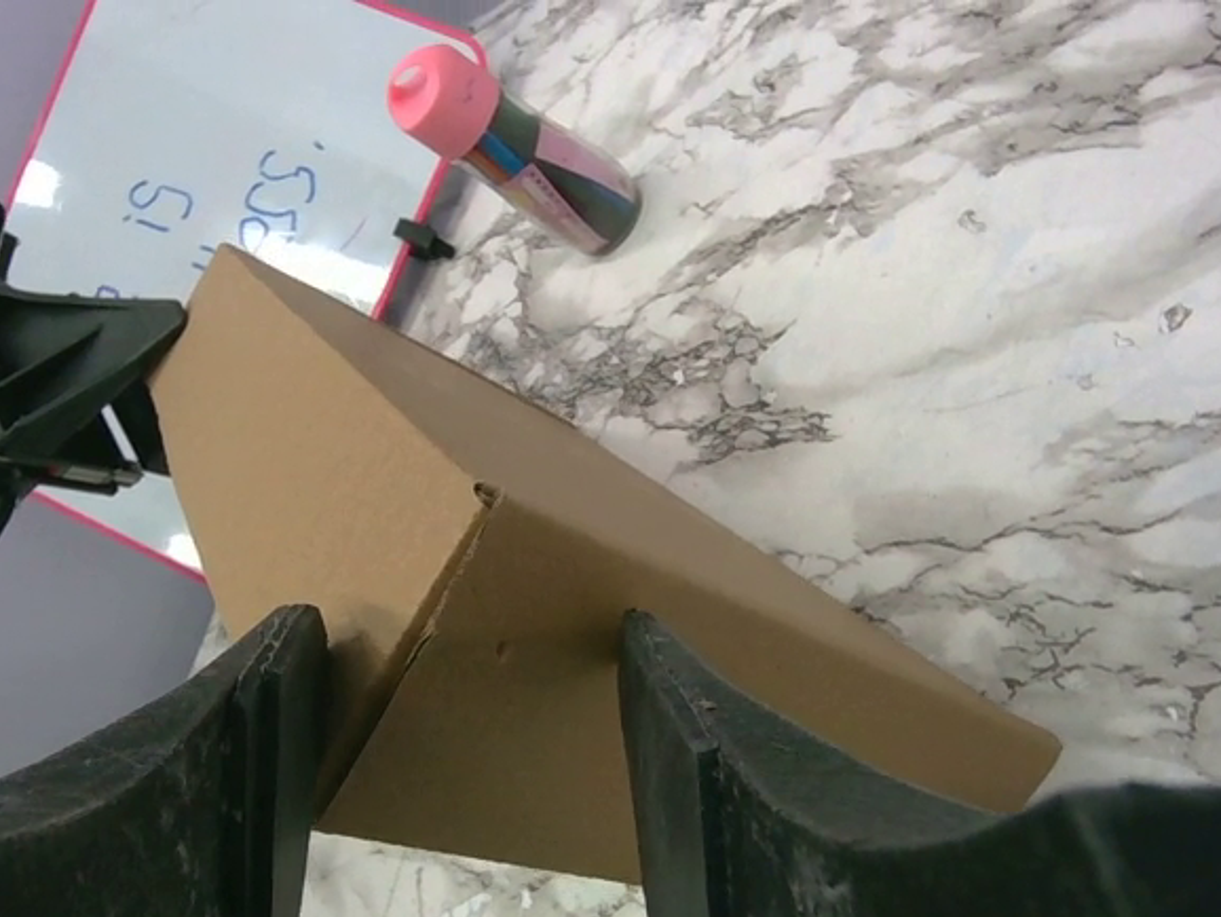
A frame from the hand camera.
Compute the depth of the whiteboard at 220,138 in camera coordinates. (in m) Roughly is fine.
0.64 meters

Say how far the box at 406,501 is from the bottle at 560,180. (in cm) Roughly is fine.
33 centimeters

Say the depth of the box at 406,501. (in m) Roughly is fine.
0.14 meters

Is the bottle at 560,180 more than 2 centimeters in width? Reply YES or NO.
YES

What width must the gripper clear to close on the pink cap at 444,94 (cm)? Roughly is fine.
5 centimeters

